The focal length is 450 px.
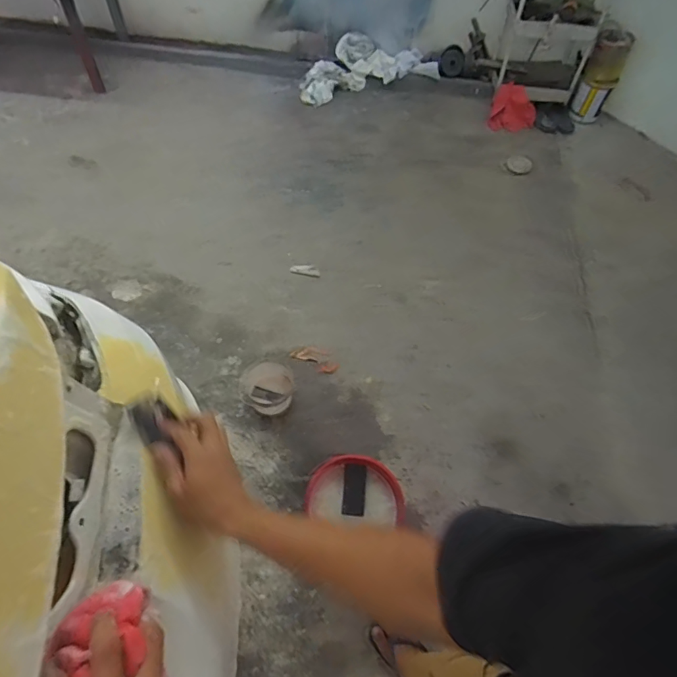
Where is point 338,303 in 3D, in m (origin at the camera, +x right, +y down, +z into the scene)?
(0.001, -0.144, 1.856)

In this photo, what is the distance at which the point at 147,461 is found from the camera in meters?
0.522

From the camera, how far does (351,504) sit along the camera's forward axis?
1.228 metres

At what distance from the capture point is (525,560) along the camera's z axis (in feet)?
1.199

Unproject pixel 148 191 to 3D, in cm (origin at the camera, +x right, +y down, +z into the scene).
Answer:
(-86.0, -66.7, 203.8)

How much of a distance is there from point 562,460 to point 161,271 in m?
1.669

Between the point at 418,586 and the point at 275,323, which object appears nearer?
the point at 418,586

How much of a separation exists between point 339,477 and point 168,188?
1525 millimetres

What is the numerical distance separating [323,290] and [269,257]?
0.866ft

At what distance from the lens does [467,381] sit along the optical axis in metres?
1.643

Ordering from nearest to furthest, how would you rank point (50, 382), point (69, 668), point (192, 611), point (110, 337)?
point (69, 668), point (50, 382), point (192, 611), point (110, 337)

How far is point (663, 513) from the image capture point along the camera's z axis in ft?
4.584

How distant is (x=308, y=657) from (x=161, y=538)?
1023 mm

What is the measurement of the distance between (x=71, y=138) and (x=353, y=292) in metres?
1.535

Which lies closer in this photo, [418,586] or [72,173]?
[418,586]

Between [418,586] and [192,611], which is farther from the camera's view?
[192,611]

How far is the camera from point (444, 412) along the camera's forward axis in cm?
159.8

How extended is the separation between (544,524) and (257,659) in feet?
3.946

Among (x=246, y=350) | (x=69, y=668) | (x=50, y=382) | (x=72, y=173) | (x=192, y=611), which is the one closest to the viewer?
(x=69, y=668)

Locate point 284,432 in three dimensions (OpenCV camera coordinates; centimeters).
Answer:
(-18.3, 32.1, 152.8)

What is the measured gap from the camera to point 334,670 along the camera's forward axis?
49.16 inches

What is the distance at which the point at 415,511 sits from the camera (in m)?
1.451

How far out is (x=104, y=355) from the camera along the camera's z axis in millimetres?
704
